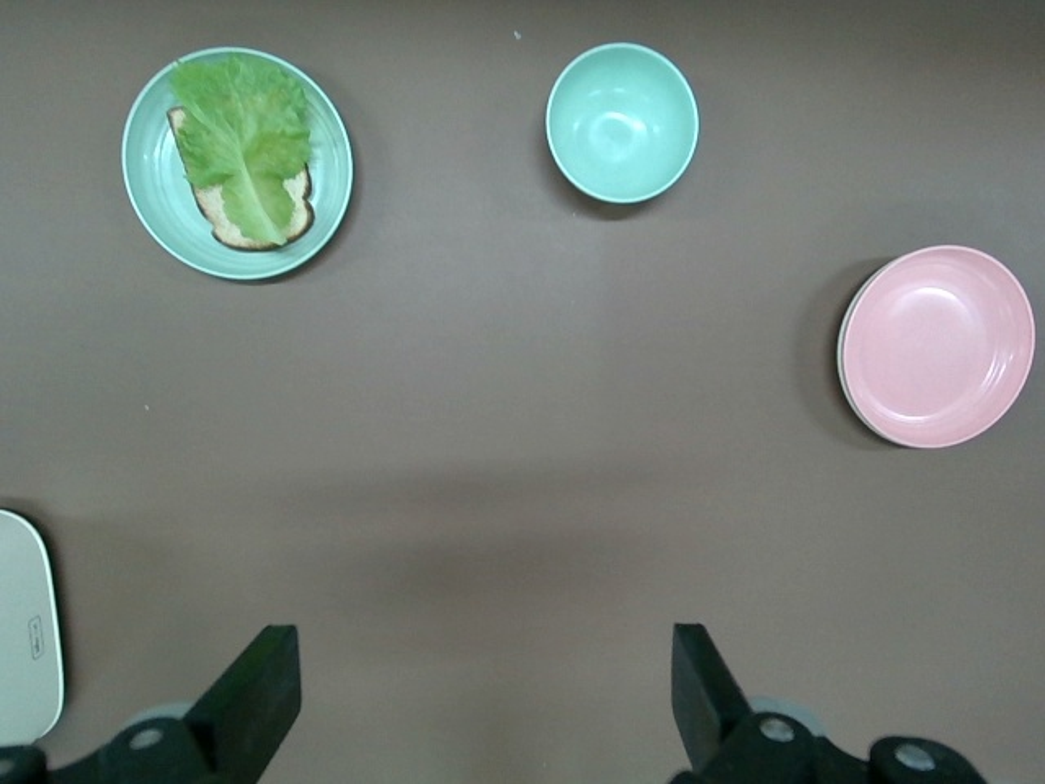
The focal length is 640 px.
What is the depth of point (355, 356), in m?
0.608
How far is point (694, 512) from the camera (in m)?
0.644
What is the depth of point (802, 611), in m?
0.663
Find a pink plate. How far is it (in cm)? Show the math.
Pixel: (938, 347)
Edge pixels: (936, 247), (936, 448)
Span in the image = 448 − 247 = 201 px
True span ≈ 19.9 cm
Distance from the camera = focal length × true span ÷ span in the image = 640 × 19.9 ÷ 201 = 63.4 cm
